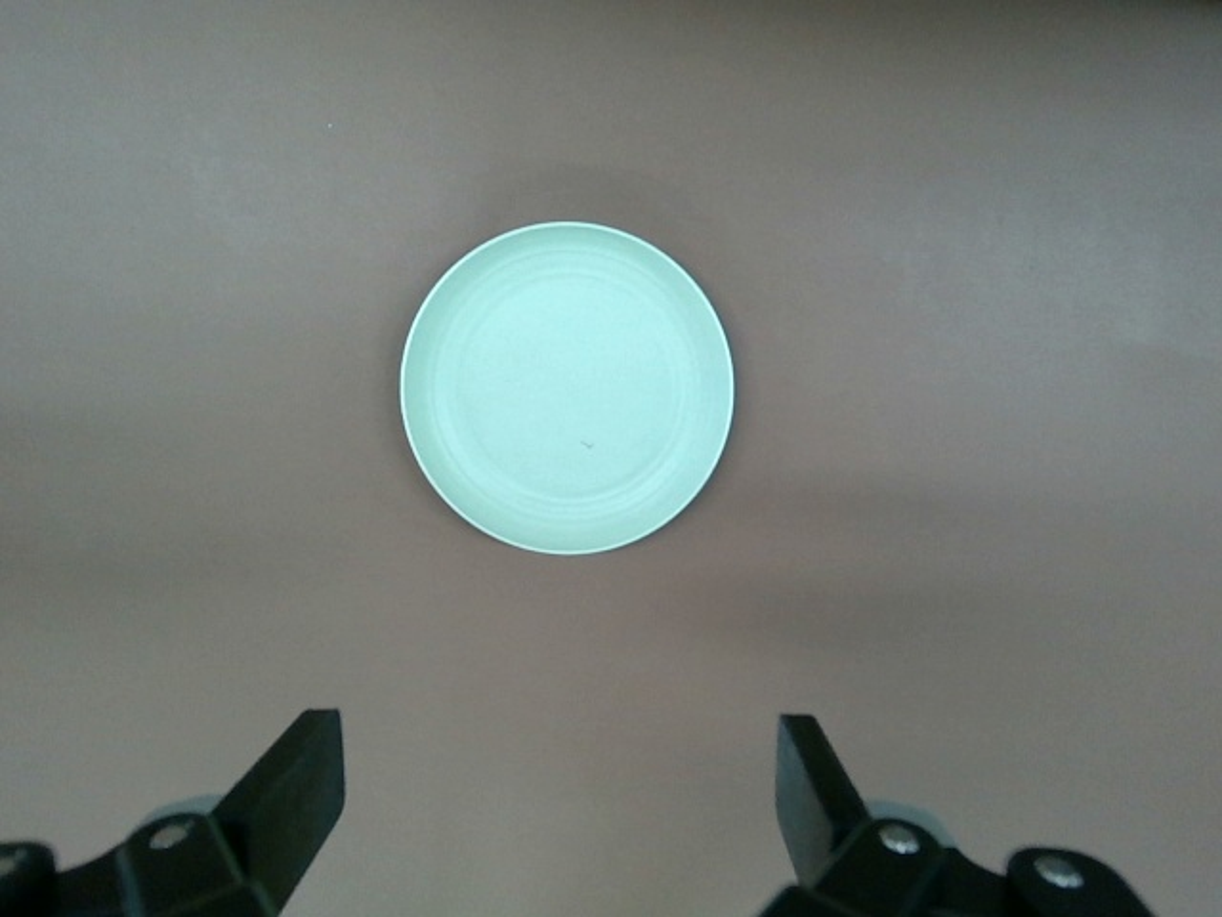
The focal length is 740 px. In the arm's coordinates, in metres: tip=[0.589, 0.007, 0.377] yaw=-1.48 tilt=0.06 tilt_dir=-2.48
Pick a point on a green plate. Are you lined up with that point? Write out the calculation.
Green plate: pixel (568, 390)
Where the gripper would land: (578, 462)
Offset right in the picture: about -0.007 m
Offset up in the picture: about 0.050 m
Picture right, in the arm's axes = (cos(yaw), sin(yaw)) = (cos(-1.48), sin(-1.48)) = (0.091, -0.996)
Picture up, in the arm's axes = (-sin(yaw), cos(yaw)) = (0.996, 0.091)
Move = offset right * picture right + offset up * picture up = -0.007 * (0.091, -0.996) + 0.050 * (0.996, 0.091) = (0.049, 0.012) m
Target = tip + move = (0.589, 0.007) + (0.049, 0.012) = (0.638, 0.019) m
Length of the move = sqrt(0.049^2 + 0.012^2) = 0.050 m
Lined up (within 0.02 m)? 0.050 >= 0.02, so no
